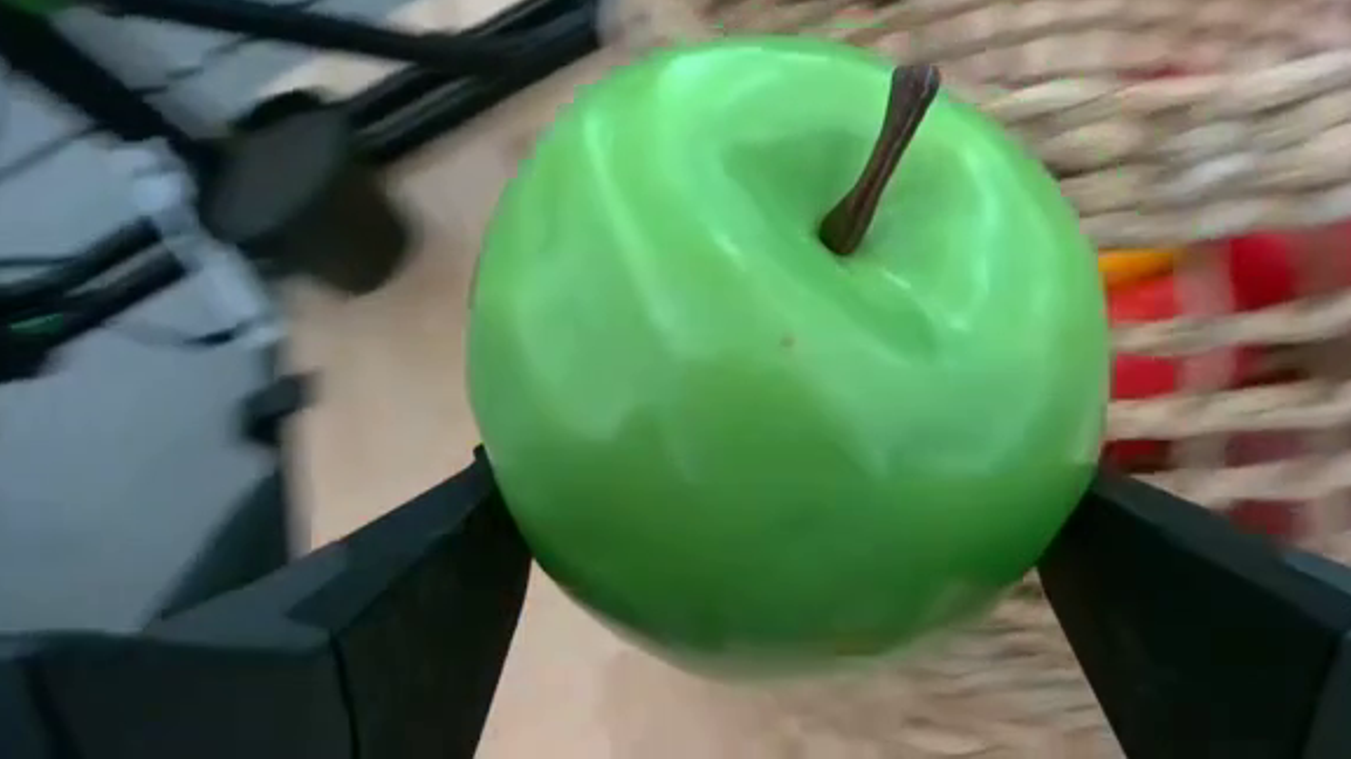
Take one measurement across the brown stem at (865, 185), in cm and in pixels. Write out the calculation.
True span ≈ 2.1 cm
Edge pixels: (834, 252), (924, 64)
Span in the image = √((924 - 834)² + (252 - 64)²) = 208 px
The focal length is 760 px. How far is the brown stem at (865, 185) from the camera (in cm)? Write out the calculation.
Distance = focal length × true span / span in the image = 760 × 2.1 / 208 = 7.7 cm
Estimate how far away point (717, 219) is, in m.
0.07
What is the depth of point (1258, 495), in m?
0.16
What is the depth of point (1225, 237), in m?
0.14
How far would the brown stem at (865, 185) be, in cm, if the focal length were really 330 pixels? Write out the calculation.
Distance = focal length × true span / span in the image = 330 × 2.1 / 208 = 3.3 cm
